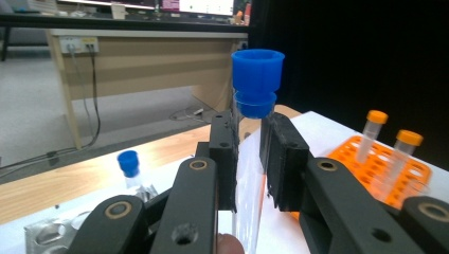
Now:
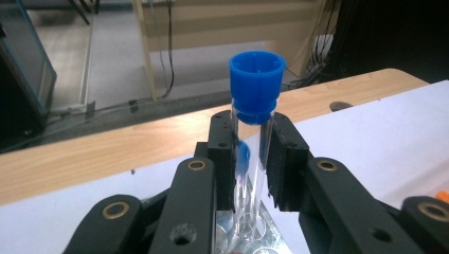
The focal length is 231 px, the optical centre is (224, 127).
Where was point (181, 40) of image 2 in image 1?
[107, 88]
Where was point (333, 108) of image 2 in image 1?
hidden
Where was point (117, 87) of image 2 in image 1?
[31, 139]
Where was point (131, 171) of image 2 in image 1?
[56, 207]
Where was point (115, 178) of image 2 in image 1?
[39, 214]
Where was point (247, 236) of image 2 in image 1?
hidden
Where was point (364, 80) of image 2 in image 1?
hidden
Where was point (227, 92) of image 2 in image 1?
[158, 134]
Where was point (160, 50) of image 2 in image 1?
[84, 97]
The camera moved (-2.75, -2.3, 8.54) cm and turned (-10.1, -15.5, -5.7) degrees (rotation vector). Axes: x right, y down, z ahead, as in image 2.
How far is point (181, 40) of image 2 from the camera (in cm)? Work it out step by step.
Same point in image 1: (107, 88)
Lens distortion: small
Without the rotation = (107, 88) rotated by (10.1, 15.5, 5.7) degrees = (180, 42)
Disparity in y = 42 - 40 = 2 px, too small to triangulate
Depth ~ 137.3 cm
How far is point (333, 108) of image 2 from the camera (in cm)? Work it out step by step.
Same point in image 1: hidden, so can't triangulate
Depth ~ 40.0 cm
